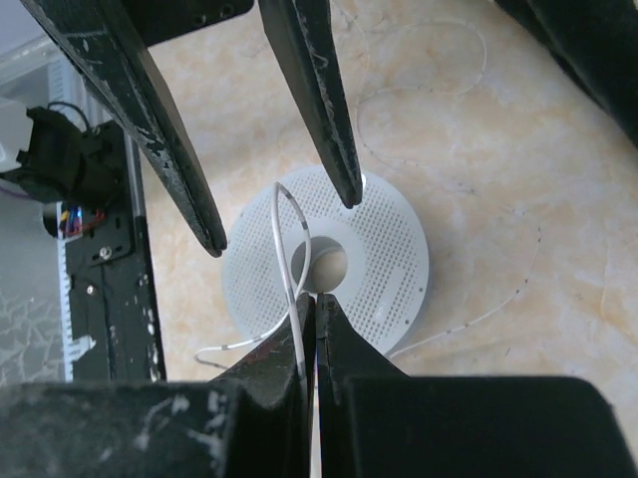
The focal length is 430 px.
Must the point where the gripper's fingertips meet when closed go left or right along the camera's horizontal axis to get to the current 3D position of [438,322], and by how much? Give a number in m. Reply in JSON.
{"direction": "right", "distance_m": 0.117}

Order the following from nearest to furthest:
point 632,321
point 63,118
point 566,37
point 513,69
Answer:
point 566,37
point 632,321
point 513,69
point 63,118

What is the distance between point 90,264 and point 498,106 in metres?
0.521

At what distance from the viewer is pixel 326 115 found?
105 mm

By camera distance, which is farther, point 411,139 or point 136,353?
point 136,353

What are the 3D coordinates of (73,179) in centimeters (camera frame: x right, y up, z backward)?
(-28.2, 6.8, -50.0)

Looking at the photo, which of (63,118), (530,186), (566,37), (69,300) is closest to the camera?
(566,37)

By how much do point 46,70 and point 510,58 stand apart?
2.191ft

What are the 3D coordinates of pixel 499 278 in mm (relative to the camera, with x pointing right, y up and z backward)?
(175, -38, -411)

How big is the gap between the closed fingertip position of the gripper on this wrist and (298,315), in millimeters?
32

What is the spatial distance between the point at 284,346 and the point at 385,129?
42.2 centimetres

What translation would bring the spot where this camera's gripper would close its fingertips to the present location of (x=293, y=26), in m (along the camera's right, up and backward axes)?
(-0.006, 0.070, 0.051)

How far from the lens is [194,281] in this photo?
510 mm

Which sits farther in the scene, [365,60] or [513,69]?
[365,60]

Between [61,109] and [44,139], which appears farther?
[61,109]

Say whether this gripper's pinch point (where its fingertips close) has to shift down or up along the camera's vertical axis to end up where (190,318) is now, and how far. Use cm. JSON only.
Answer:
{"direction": "down", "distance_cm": 7.0}

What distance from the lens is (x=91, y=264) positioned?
1.803ft

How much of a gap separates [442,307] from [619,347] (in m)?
0.155

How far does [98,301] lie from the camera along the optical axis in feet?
1.754

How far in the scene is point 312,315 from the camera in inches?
4.81

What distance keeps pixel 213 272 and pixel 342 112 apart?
1.397ft

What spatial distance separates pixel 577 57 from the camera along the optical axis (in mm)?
348

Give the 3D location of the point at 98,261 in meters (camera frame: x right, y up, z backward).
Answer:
(-0.277, -0.028, -0.546)

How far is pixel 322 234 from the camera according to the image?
406 mm

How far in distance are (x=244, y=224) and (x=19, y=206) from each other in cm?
39.8

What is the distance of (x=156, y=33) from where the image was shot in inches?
5.45

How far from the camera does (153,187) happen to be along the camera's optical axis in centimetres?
56.1
